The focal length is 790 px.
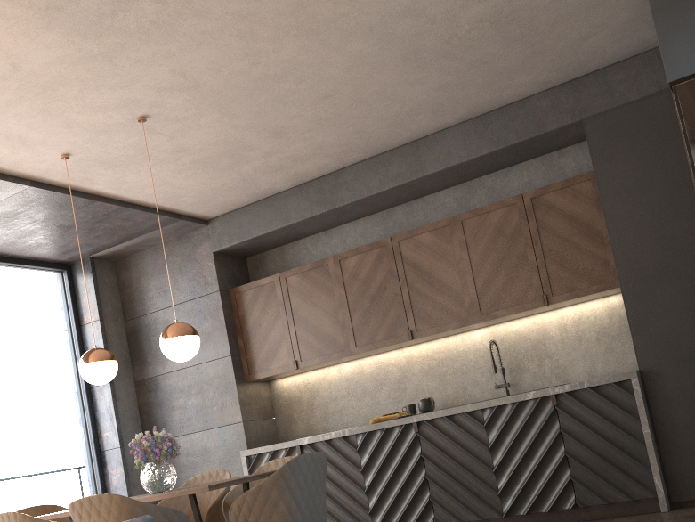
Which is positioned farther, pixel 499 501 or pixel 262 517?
pixel 499 501

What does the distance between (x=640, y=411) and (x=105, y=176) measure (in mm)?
4099

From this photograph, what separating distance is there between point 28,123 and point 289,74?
5.15 feet

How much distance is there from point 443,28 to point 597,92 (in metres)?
1.52

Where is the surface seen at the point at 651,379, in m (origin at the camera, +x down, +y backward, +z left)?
(0.79, -5.17, -2.05)

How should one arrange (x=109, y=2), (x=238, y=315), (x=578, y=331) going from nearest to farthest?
(x=109, y=2) → (x=578, y=331) → (x=238, y=315)

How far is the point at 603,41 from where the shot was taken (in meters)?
5.21

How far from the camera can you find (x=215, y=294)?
7.14m

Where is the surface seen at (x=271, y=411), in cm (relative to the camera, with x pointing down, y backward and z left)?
(141, -726, 71)

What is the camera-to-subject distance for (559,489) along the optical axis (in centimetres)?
532

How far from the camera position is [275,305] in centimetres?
698

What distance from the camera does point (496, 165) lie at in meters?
6.28

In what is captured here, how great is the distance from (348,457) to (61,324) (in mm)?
3055

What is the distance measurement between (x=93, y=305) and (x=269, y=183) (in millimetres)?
2157

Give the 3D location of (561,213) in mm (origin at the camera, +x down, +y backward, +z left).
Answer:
(-346, -5777, -1569)

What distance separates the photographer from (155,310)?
24.6 feet

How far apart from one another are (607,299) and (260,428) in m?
3.23

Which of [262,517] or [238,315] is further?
[238,315]

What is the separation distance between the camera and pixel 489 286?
5.99 meters

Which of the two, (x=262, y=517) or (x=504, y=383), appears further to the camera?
(x=504, y=383)

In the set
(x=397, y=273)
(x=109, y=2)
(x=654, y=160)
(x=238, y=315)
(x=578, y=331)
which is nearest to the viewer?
(x=109, y=2)

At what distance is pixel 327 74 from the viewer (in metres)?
4.96

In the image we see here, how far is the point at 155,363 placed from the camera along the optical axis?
743 centimetres
